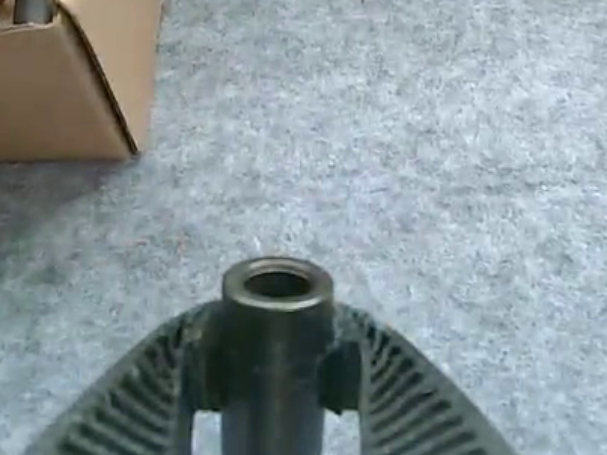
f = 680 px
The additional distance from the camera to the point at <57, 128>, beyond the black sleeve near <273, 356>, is 7.4 centimetres.
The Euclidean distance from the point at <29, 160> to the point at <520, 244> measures 14.1 centimetres.
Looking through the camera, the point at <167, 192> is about 19.6 centimetres away.
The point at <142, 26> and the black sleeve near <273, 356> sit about 12.9 centimetres from each other.
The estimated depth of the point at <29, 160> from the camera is 20.1 centimetres.
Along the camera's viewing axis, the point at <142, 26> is 20.3 centimetres out.
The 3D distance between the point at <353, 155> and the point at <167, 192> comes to 5.4 centimetres.
